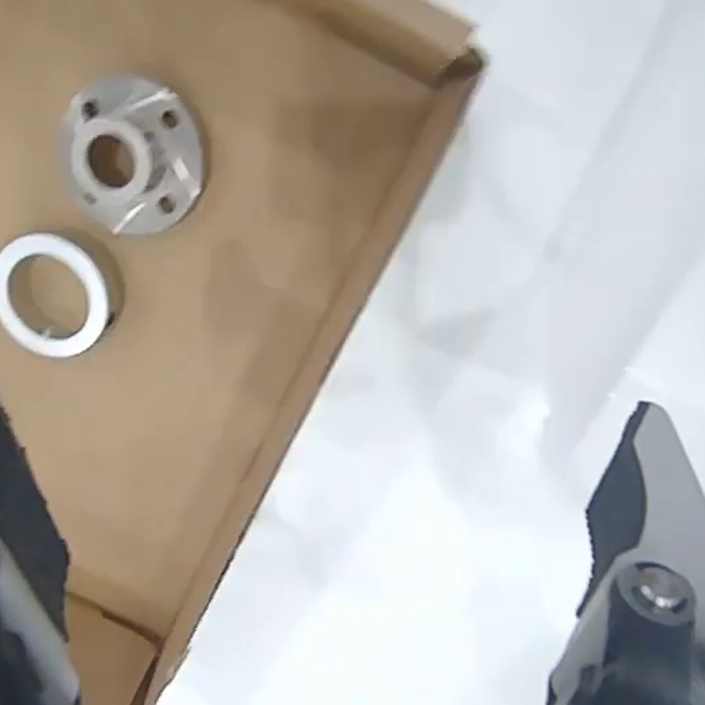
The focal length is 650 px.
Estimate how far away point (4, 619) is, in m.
0.08
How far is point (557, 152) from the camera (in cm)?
21.8
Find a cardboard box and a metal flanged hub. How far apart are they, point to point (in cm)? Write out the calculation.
Cardboard box: pixel (219, 105), depth ≈ 22.5 cm
Metal flanged hub: pixel (135, 151), depth ≈ 21.6 cm
Gap across the image ≈ 3.4 cm
Depth gap = 22.5 − 21.6 = 0.9 cm
Straight-line distance = √(gap across the image² + depth gap²) = √(3.4² + 0.9²) = 3.5 cm
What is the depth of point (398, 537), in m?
0.29
